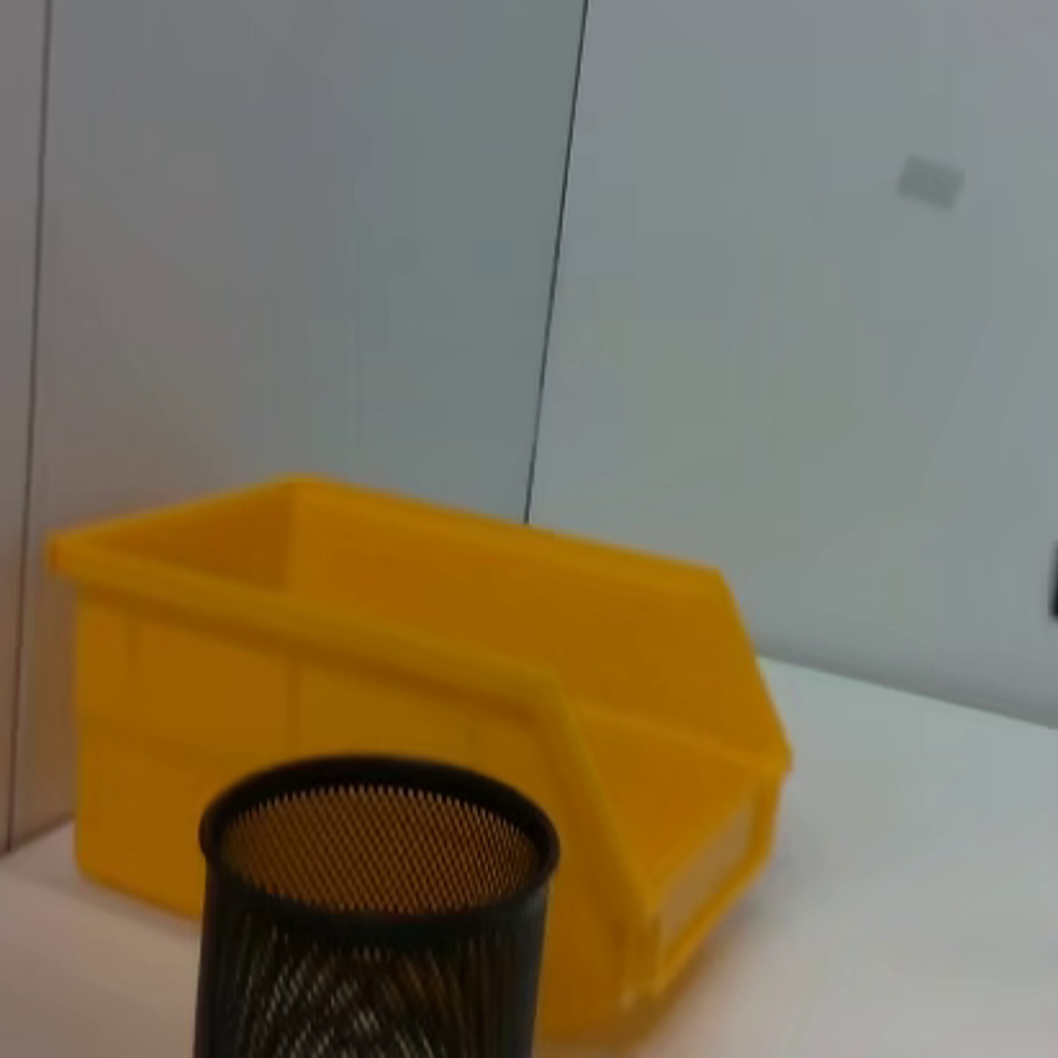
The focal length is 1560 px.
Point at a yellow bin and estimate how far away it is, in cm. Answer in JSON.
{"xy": [294, 620], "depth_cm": 46.3}
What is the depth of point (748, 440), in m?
0.847
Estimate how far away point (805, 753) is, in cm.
71.6
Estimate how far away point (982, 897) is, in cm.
59.5
